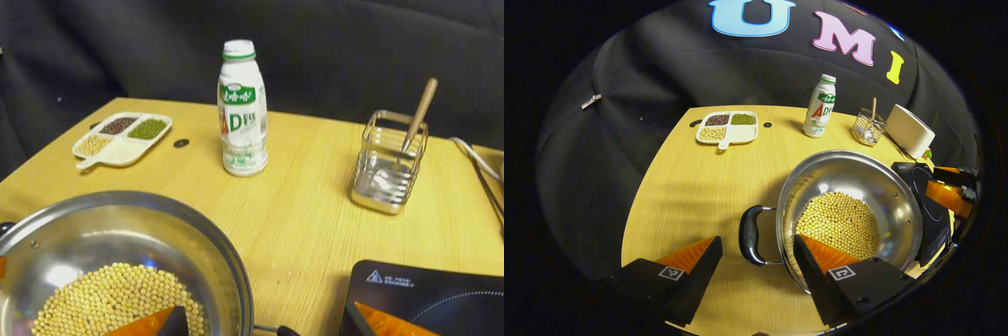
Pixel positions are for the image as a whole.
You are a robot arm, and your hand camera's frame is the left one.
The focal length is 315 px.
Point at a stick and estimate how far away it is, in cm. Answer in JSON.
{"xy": [420, 112], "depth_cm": 38.8}
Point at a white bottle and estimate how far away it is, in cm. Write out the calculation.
Position in the image: (242, 109)
Endpoints: (219, 110), (266, 106)
Size in the image = √((266 − 219)² + (110 − 106)²) = 47 px
Real size ≈ 6.2 cm
Distance = focal length × real size / size in the image = 315 × 6.2 / 47 = 41.6 cm
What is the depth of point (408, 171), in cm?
35.3
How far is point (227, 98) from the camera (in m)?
0.39
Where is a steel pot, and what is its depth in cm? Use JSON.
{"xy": [77, 237], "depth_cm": 29.2}
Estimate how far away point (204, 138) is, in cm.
55.4
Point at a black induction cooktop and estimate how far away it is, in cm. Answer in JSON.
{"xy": [479, 319], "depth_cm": 20.0}
